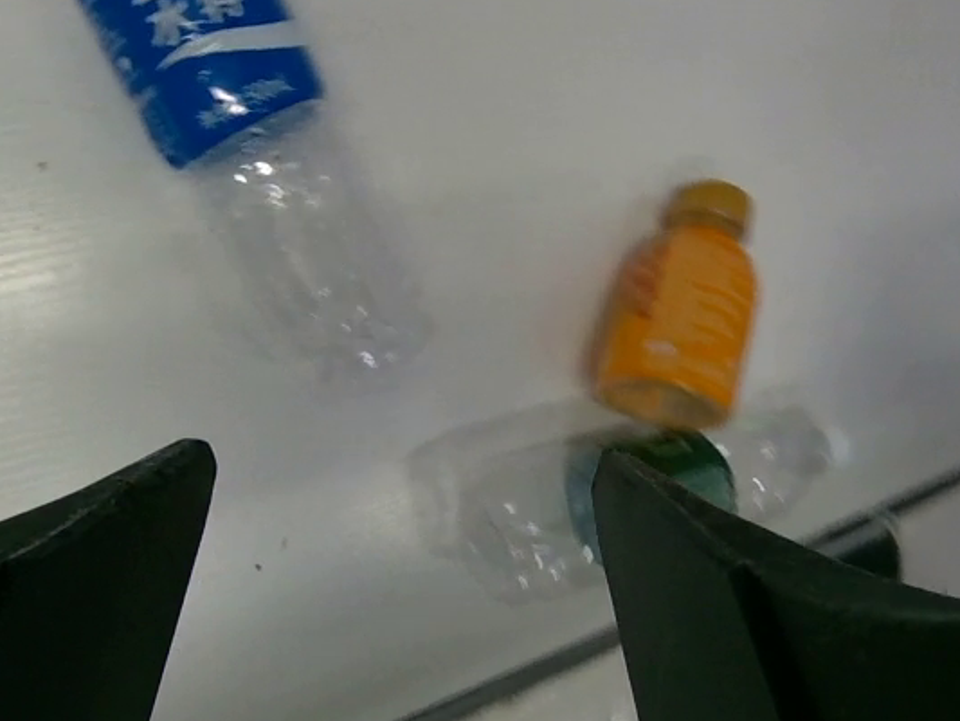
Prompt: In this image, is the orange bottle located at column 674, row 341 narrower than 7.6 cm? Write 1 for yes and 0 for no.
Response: 1

